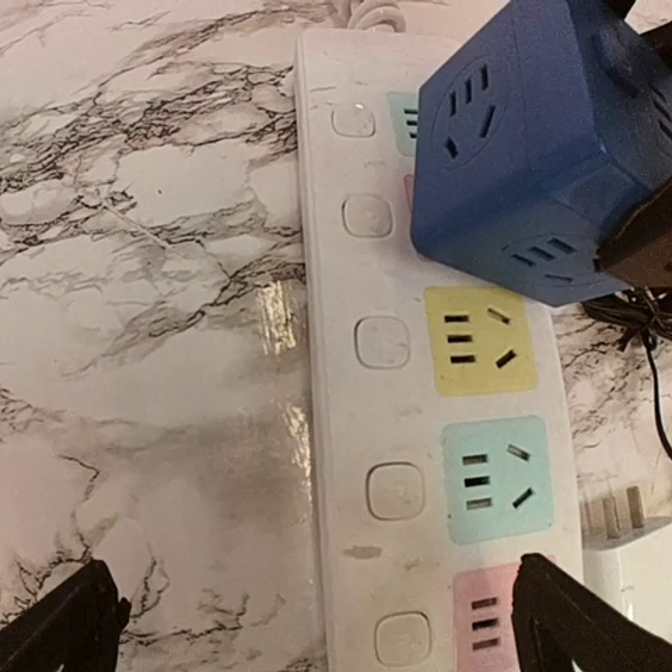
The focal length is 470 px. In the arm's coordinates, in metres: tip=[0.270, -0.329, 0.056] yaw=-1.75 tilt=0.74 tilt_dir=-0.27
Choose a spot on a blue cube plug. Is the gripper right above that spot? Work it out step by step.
Blue cube plug: pixel (556, 119)
Going straight down, the gripper lands at: (303, 558)
Gap right in the image ≈ 0.039 m
Gap up in the image ≈ 0.081 m
Image right, in the arm's axes = (cos(yaw), sin(yaw)) = (cos(-1.75), sin(-1.75)) = (-0.178, -0.984)
Image up, in the arm's axes = (-sin(yaw), cos(yaw)) = (0.984, -0.178)
Move = gap right · image right + gap up · image up = 0.039 · (-0.178, -0.984) + 0.081 · (0.984, -0.178) = (0.073, -0.053) m
Target = tip + move = (0.270, -0.329) + (0.073, -0.053) = (0.343, -0.382) m
Distance to move = √(0.073² + (-0.053)²) = 0.090 m
Lined up (within 0.02 m)? 0.090 ≥ 0.02, so no
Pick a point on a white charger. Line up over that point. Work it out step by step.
White charger: pixel (633, 566)
Going straight down, the gripper lands at: (303, 558)
Gap right in the image ≈ 0.106 m
Gap up in the image ≈ -0.012 m
Image right, in the arm's axes = (cos(yaw), sin(yaw)) = (cos(-1.75), sin(-1.75)) = (-0.178, -0.984)
Image up, in the arm's axes = (-sin(yaw), cos(yaw)) = (0.984, -0.178)
Move = gap right · image right + gap up · image up = 0.106 · (-0.178, -0.984) + (-0.012) · (0.984, -0.178) = (-0.031, -0.102) m
Target = tip + move = (0.270, -0.329) + (-0.031, -0.102) = (0.239, -0.431) m
Distance to move = √((-0.031)² + (-0.102)²) = 0.107 m
Lined up before moving (within 0.02 m)? 0.107 ≥ 0.02, so no
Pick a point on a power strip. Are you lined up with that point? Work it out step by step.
Power strip: pixel (447, 472)
Going straight down, the gripper lands at: (303, 558)
Gap right in the image ≈ 0.038 m
Gap up in the image ≈ 0.025 m
Image right, in the arm's axes = (cos(yaw), sin(yaw)) = (cos(-1.75), sin(-1.75)) = (-0.178, -0.984)
Image up, in the arm's axes = (-sin(yaw), cos(yaw)) = (0.984, -0.178)
Move = gap right · image right + gap up · image up = 0.038 · (-0.178, -0.984) + 0.025 · (0.984, -0.178) = (0.018, -0.042) m
Target = tip + move = (0.270, -0.329) + (0.018, -0.042) = (0.288, -0.371) m
Distance to move = √(0.018² + (-0.042)²) = 0.046 m
Lined up (within 0.02 m)? 0.046 ≥ 0.02, so no
